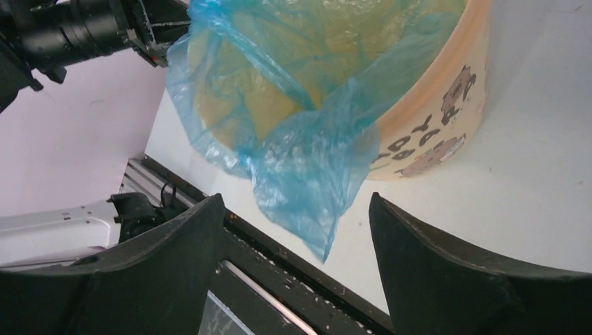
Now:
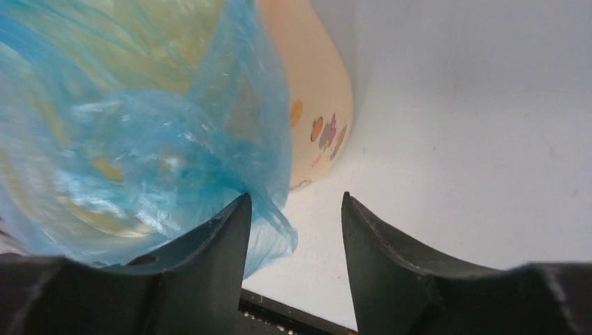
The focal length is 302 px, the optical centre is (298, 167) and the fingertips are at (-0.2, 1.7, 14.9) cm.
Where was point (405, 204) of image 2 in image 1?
[527, 231]
